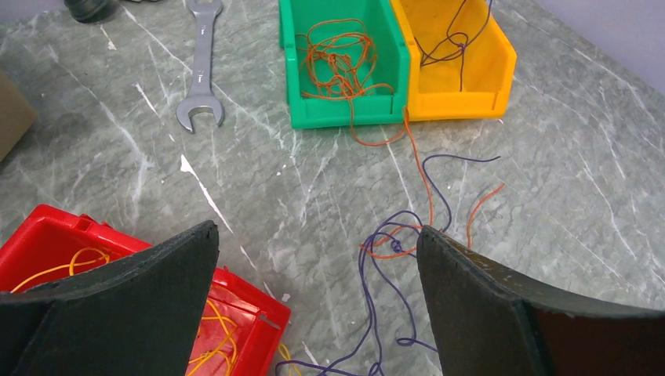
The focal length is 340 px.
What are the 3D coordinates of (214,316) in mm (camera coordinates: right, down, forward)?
(-94, 101, 271)

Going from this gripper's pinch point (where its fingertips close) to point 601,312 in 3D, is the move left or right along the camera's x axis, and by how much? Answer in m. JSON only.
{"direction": "right", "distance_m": 0.051}

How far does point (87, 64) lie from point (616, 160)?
63.4cm

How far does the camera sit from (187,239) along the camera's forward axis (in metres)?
0.12

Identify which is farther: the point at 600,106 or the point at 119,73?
the point at 600,106

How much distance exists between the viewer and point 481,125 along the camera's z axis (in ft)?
1.34

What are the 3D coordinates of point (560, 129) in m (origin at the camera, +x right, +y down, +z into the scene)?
(0.287, -0.076, 0.421)

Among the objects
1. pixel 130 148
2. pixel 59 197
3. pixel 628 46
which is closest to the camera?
pixel 59 197

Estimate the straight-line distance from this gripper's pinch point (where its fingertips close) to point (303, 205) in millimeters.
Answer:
182

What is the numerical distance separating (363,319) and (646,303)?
0.28 meters

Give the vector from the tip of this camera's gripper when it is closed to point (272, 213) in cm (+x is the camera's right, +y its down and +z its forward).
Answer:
(-5.0, 0.5, 17.2)

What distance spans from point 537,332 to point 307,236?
26.1 centimetres

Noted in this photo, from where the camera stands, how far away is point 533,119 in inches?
16.71

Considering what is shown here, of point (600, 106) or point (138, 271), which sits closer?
point (138, 271)

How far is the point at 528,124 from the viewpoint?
419mm

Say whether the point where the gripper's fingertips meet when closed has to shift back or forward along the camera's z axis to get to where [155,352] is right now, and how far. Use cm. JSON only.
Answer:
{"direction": "back", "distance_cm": 5.3}

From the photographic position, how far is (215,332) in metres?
0.27

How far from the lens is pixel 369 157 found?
14.41 inches

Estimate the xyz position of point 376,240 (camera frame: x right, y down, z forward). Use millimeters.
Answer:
(43, 48, 322)

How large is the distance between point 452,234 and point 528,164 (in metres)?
0.14

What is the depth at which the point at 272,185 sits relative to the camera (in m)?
0.34

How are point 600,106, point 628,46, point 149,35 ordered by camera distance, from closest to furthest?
1. point 149,35
2. point 600,106
3. point 628,46

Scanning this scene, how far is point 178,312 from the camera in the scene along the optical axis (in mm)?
109

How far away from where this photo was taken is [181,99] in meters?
0.37

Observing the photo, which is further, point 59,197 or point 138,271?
point 59,197

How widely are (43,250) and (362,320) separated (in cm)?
23.7

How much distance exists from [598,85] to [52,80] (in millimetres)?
687
